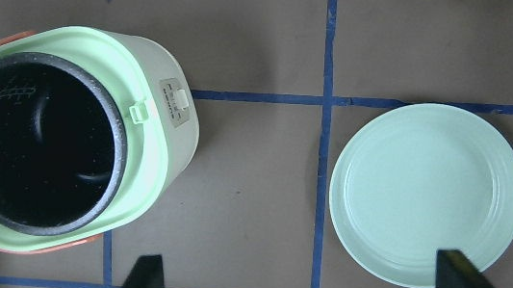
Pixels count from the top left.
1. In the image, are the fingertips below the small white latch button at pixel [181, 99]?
Yes.
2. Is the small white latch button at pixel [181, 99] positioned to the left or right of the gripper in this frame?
Left for the small white latch button at pixel [181, 99].
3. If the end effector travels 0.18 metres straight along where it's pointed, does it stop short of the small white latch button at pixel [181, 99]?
yes
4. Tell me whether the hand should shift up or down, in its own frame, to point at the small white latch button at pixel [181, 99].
In the gripper frame, the vertical direction toward the small white latch button at pixel [181, 99] is up.
